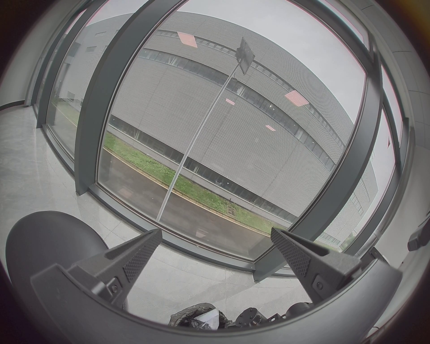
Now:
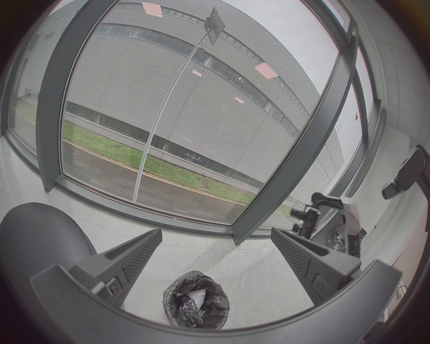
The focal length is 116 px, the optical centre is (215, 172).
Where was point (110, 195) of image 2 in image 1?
[139, 212]
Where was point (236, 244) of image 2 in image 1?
[256, 281]
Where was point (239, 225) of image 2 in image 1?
[263, 261]
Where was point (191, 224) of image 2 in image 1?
[213, 254]
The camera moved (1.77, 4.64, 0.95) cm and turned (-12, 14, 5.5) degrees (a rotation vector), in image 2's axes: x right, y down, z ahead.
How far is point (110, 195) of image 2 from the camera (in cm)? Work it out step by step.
Same point in image 1: (139, 212)
Lens distortion: too large to triangulate
Depth ≈ 57.6 cm
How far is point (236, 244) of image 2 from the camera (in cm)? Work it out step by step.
Same point in image 1: (256, 281)
Lens distortion: too large to triangulate
Depth ≈ 85.9 cm
